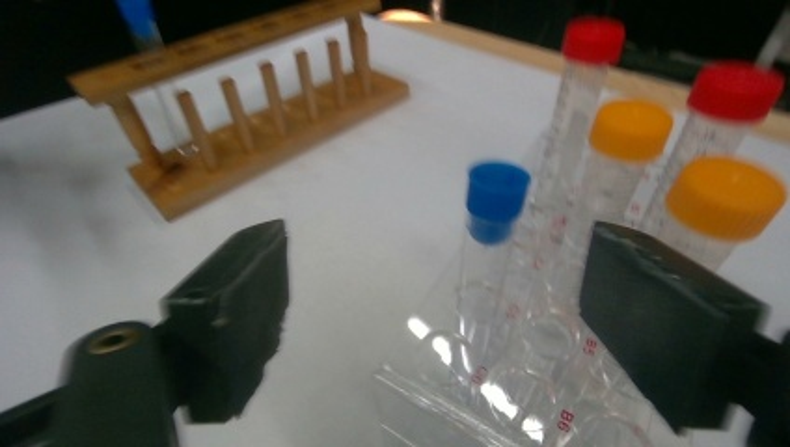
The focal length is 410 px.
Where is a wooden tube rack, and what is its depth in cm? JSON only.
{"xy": [271, 135], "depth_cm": 32.7}
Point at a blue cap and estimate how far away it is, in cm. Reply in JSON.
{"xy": [498, 177], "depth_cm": 10.8}
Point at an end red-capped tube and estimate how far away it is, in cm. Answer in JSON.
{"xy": [593, 41], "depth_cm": 15.0}
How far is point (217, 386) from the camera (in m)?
0.07
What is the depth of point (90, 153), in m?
0.35
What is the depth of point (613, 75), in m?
0.45
